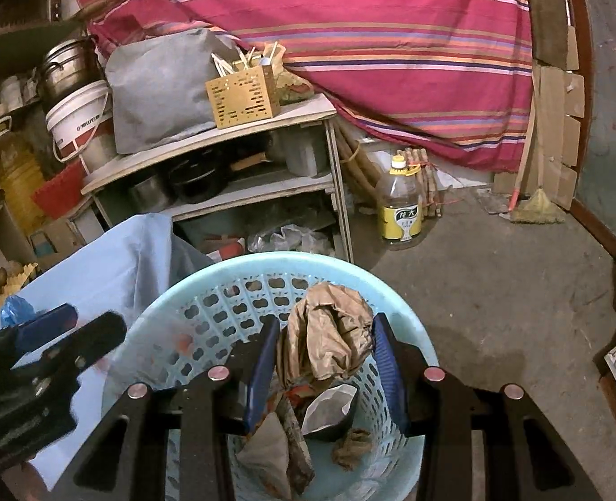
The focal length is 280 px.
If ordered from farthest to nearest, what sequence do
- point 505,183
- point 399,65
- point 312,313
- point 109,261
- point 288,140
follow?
point 505,183, point 399,65, point 288,140, point 109,261, point 312,313

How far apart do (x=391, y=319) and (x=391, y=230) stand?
0.79 meters

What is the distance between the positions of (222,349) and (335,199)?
0.53 meters

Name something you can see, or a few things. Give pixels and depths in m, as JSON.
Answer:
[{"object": "yellow-labelled bottle", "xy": [401, 202], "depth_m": 0.897}, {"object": "pale blue perforated basket", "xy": [198, 282], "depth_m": 0.250}, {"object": "crumpled brown paper wad", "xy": [327, 336], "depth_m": 0.104}]

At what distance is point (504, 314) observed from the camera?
0.68m

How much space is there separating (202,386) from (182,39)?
0.79m

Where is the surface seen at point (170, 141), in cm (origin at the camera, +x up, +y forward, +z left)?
(30.9, 67.8, 39.5)

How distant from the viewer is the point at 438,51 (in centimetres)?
72.6

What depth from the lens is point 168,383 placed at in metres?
0.23

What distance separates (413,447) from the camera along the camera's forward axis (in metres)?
0.12

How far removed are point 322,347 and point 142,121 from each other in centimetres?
85.6

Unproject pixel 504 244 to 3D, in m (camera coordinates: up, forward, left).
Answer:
(0.027, 0.894, -0.776)

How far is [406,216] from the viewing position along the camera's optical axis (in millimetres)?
903

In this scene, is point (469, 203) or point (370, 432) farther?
point (469, 203)

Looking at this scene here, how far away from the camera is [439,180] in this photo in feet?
3.89

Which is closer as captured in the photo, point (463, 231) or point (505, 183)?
point (463, 231)

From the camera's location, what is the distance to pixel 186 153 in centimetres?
77.7

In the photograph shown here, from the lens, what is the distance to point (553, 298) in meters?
0.65
